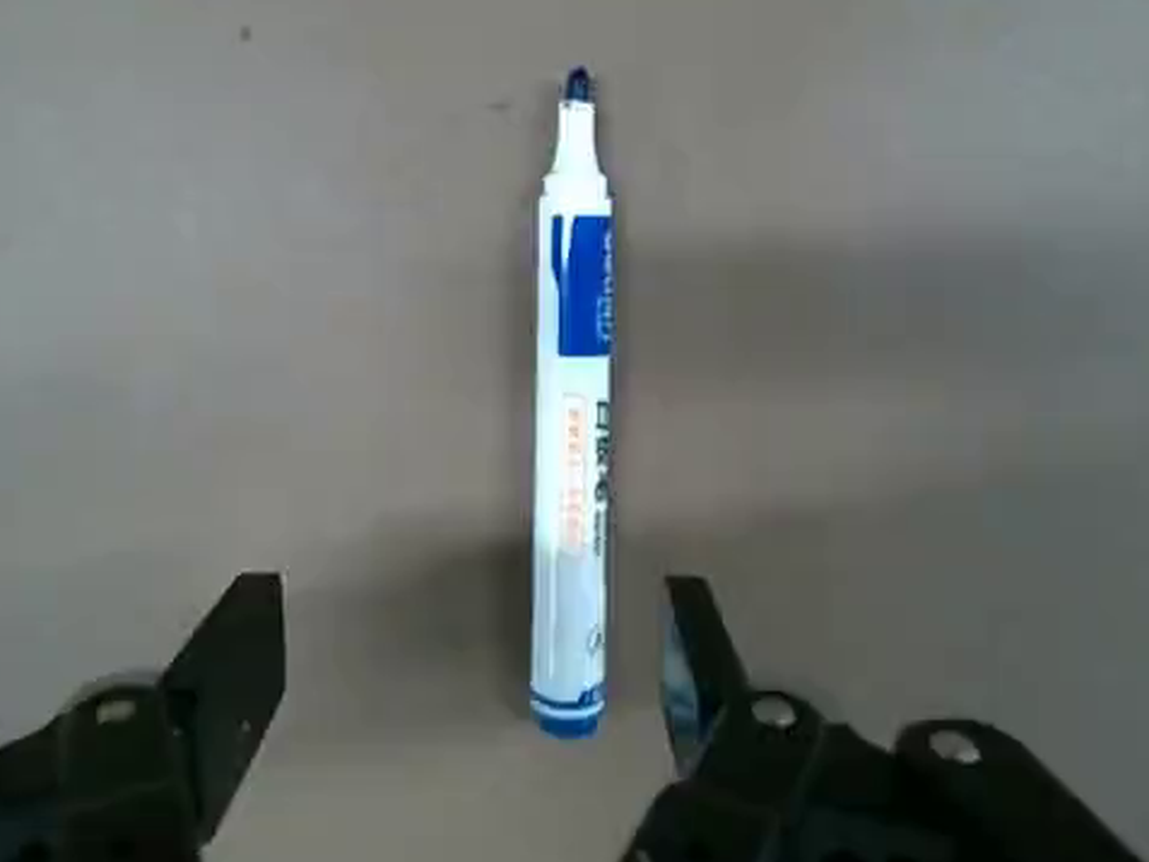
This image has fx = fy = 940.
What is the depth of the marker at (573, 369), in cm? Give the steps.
Physical size ≈ 13.6 cm
Edge pixels: (568, 735), (578, 68)
Apparent size = sqrt((578 - 568)^2 + (735 - 68)^2) = 667 px
Distance = focal length * physical size / apparent size = 940 * 13.6 / 667 = 19.2 cm
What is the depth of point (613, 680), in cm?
20.0
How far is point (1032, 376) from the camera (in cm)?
19.6
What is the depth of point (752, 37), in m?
0.194
